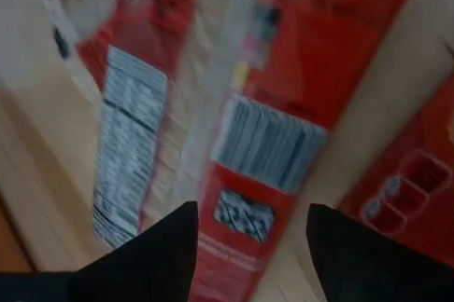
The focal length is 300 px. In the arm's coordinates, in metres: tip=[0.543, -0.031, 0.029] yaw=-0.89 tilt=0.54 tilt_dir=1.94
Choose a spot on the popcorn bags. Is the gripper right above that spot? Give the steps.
Popcorn bags: pixel (266, 134)
Where the gripper would land: (269, 208)
Gap right in the image ≈ -0.001 m
Gap up in the image ≈ 0.029 m
Image right, in the arm's axes = (cos(yaw), sin(yaw)) = (cos(-0.89), sin(-0.89)) = (0.629, -0.777)
Image up, in the arm's axes = (-sin(yaw), cos(yaw)) = (0.777, 0.629)
Move = gap right * image right + gap up * image up = -0.001 * (0.629, -0.777) + 0.029 * (0.777, 0.629) = (0.022, 0.019) m
New position = tip + move = (0.543, -0.031) + (0.022, 0.019) = (0.565, -0.012) m
Distance to move = sqrt(0.022^2 + 0.019^2) = 0.029 m
Lined up (within 0.02 m)? 0.029 >= 0.02, so no
